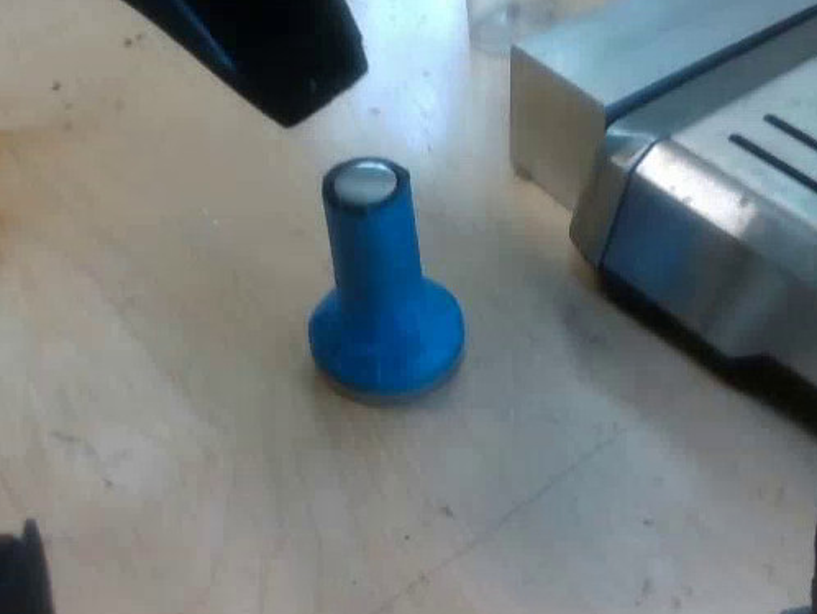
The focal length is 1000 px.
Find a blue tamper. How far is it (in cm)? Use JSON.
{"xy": [384, 296], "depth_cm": 29.8}
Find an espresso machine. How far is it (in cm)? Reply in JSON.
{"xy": [781, 229], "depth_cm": 28.0}
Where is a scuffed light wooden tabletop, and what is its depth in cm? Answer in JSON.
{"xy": [143, 409], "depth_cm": 32.3}
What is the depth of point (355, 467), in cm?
30.3
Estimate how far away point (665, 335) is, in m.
0.331
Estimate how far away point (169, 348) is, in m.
0.341
